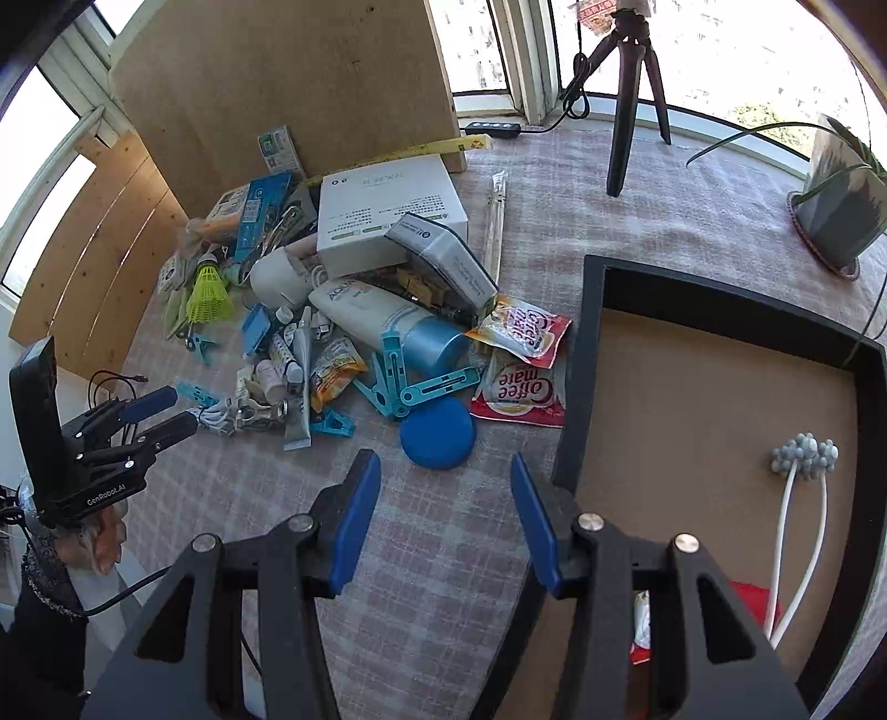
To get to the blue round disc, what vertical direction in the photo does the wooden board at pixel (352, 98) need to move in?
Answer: down
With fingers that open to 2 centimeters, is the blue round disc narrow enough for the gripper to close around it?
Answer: nope
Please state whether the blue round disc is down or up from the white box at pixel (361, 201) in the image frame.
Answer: down
